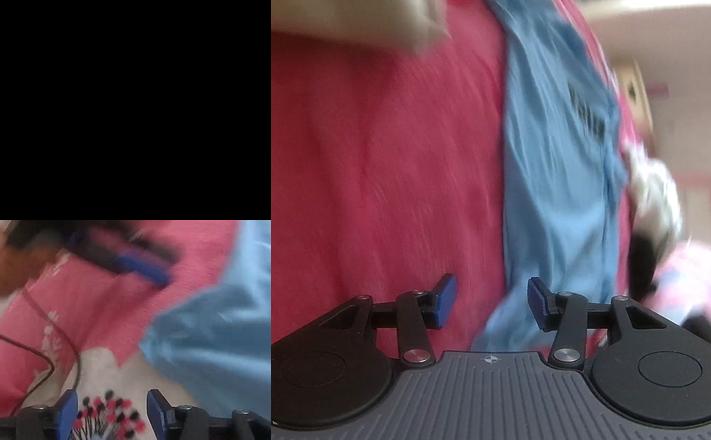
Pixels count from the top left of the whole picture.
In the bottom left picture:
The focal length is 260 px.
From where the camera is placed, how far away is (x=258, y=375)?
0.549 ft

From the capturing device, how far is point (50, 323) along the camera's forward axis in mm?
363

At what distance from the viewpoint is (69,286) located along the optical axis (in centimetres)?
36.6

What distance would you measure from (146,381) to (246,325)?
0.09m

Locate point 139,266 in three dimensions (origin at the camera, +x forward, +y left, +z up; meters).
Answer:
(0.252, -0.005, 0.062)

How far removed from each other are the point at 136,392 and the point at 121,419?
2.6 cm

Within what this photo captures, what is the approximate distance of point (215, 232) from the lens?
0.833ft

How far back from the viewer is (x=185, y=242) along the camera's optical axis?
270 mm

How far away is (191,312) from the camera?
0.21 metres

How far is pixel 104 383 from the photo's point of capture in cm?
24.0

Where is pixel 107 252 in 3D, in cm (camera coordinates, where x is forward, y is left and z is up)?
(25.1, 2.7, 7.7)

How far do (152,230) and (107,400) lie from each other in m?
0.21

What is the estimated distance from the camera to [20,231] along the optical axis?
0.732 ft

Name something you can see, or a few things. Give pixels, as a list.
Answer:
- thin cable [31, 351]

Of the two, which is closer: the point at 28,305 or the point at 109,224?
the point at 109,224

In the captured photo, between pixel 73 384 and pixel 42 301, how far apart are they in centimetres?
19.7

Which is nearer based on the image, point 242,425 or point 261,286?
point 242,425
